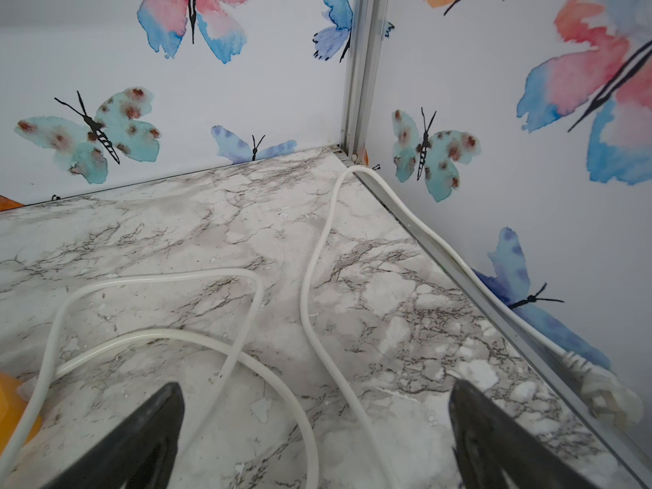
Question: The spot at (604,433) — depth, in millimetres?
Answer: 212 mm

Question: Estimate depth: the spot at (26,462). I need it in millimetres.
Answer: 163 mm

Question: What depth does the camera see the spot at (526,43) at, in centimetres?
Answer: 26.6 cm

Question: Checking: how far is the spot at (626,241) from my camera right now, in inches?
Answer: 9.7 in

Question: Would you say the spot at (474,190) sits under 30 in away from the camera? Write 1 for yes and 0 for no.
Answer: 1

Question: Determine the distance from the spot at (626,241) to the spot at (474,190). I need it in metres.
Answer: 0.141 m

